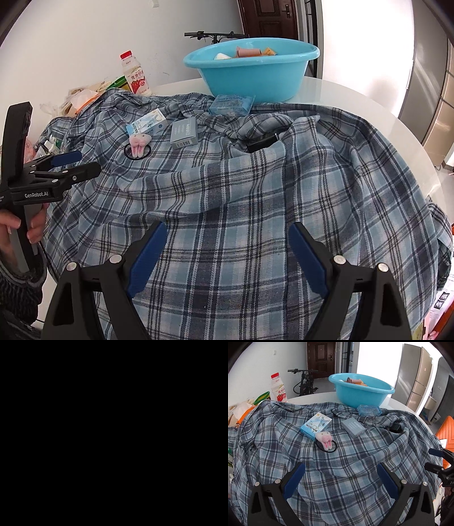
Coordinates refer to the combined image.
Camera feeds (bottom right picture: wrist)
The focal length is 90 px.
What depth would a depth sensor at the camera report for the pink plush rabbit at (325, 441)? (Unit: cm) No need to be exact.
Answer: 21 centimetres
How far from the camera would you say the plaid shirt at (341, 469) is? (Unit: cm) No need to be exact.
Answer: 19 centimetres
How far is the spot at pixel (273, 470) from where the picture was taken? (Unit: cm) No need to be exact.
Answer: 15 centimetres
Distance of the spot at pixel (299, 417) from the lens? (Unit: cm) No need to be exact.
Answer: 27 centimetres
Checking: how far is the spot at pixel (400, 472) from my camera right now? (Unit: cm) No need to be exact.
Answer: 19 centimetres
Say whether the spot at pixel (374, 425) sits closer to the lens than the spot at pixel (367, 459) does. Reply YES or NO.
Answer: NO
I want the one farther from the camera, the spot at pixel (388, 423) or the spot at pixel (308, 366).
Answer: the spot at pixel (308, 366)
